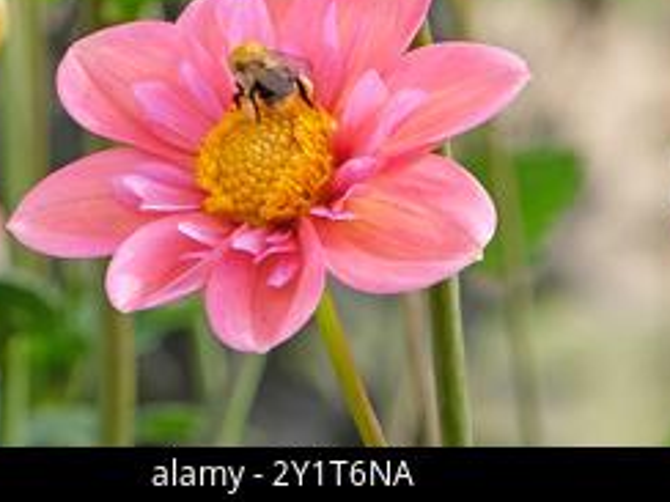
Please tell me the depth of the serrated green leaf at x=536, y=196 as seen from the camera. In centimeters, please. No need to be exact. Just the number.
81
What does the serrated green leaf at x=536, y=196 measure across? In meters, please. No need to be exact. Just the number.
0.03
